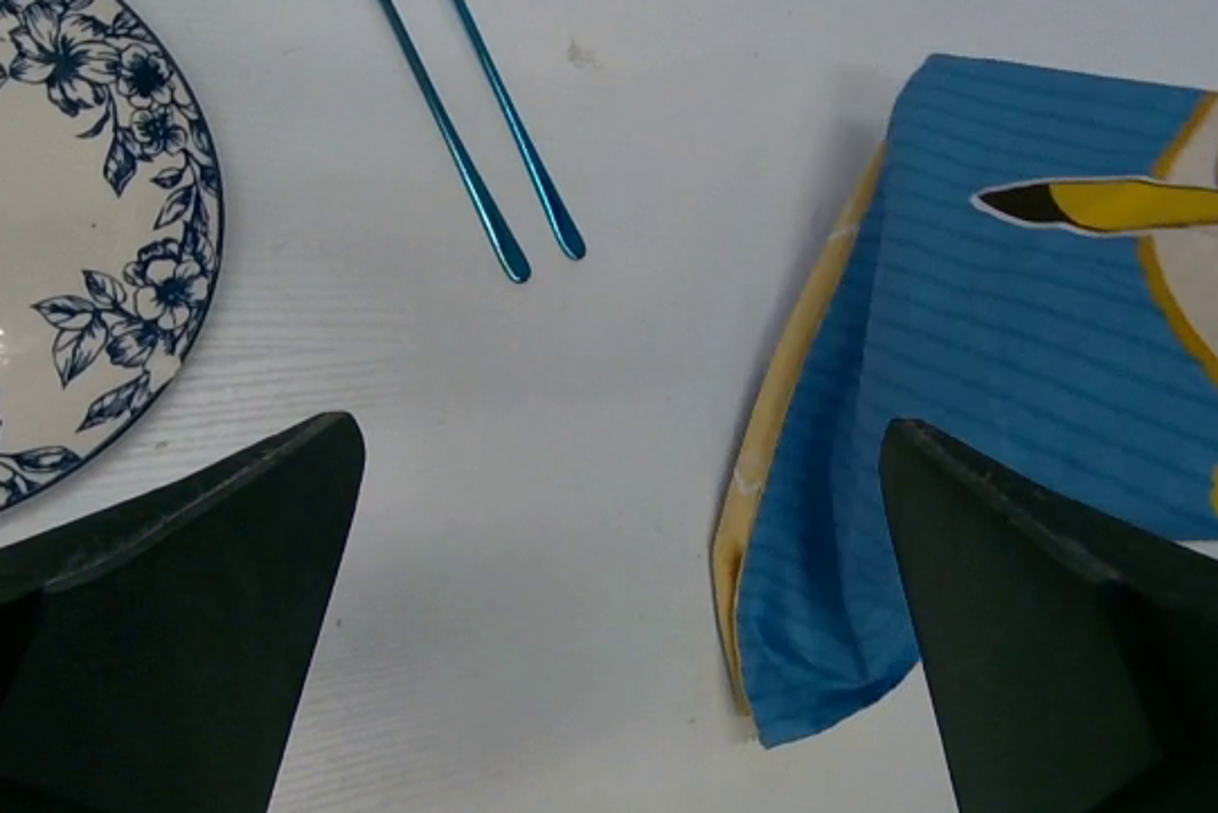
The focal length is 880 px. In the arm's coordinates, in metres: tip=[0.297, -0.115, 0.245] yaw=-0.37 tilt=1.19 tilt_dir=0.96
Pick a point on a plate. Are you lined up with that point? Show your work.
Plate: pixel (77, 210)
Where the gripper would land if lowered straight down: (347, 497)
Error right in the image ≈ -0.103 m
Error up in the image ≈ 0.096 m
Image right, in the arm's axes = (cos(yaw), sin(yaw)) = (cos(-0.37), sin(-0.37)) = (0.932, -0.362)
Image up, in the arm's axes = (-sin(yaw), cos(yaw)) = (0.362, 0.932)
Move = error right × image right + error up × image up = -0.103 × (0.932, -0.362) + 0.096 × (0.362, 0.932) = (-0.061, 0.127) m
Goal = tip + move = (0.297, -0.115) + (-0.061, 0.127) = (0.236, 0.012) m
Length of the move = √((-0.061)² + 0.127²) = 0.141 m
Lined up (within 0.02 m)? 0.141 ≥ 0.02, so no
